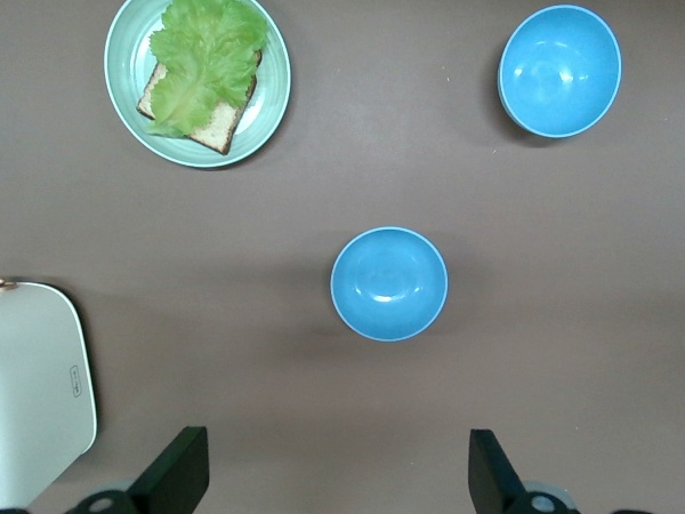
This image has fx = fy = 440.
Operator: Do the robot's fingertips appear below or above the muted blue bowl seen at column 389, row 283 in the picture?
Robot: below
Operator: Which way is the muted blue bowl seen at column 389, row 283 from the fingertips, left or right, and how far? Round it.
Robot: 4 cm right
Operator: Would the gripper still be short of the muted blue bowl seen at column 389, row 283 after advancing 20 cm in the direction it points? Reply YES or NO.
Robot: YES
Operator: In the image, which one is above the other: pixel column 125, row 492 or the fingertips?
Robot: the fingertips
